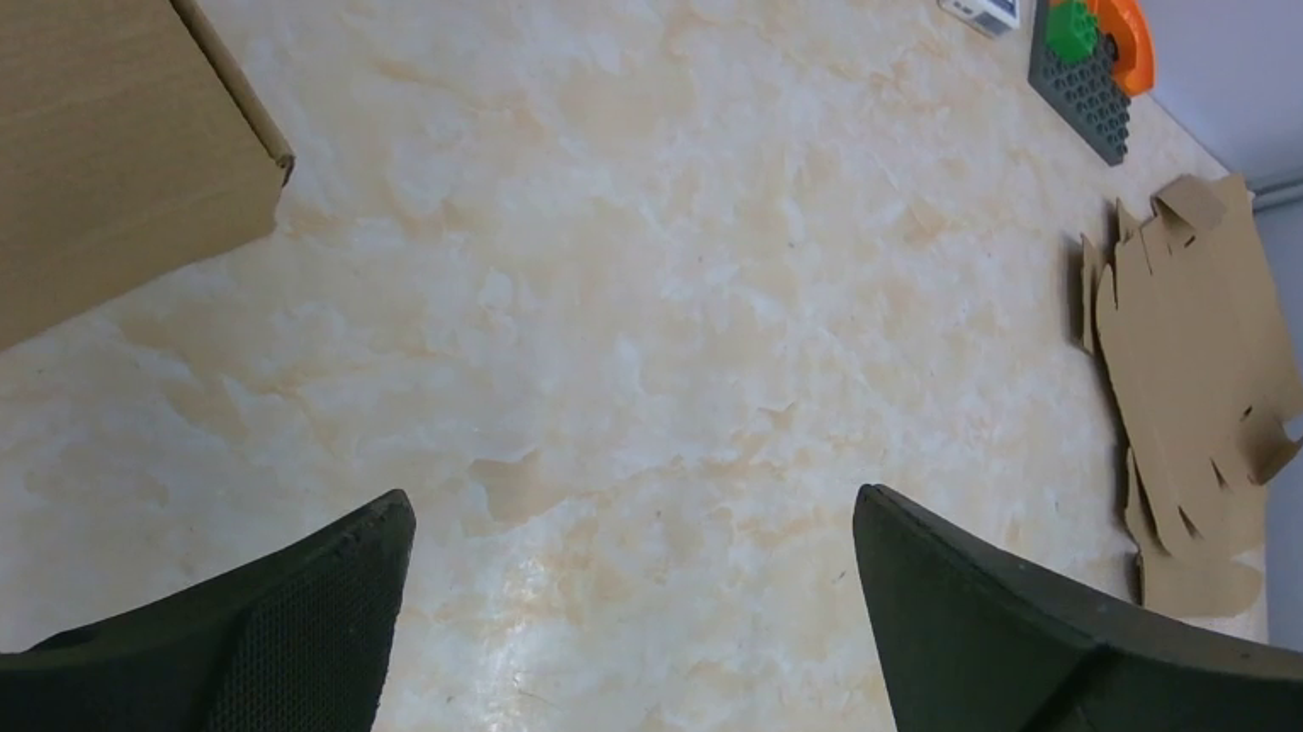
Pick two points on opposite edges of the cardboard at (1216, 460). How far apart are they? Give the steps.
True span ≈ 38.2 cm
Edges: (1152, 198), (1252, 602)
Span in pixels = sqrt((1252 - 1152)^2 + (602 - 198)^2) = 416 px
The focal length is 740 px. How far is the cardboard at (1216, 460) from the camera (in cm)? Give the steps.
Depth = focal length * true span / span in pixels = 740 * 38.2 / 416 = 68.0 cm
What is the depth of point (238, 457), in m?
0.241
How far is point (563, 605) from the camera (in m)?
0.299
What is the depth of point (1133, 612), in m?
0.087
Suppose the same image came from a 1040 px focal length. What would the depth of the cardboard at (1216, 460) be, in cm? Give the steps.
Depth = focal length * true span / span in pixels = 1040 * 38.2 / 416 = 95.5 cm
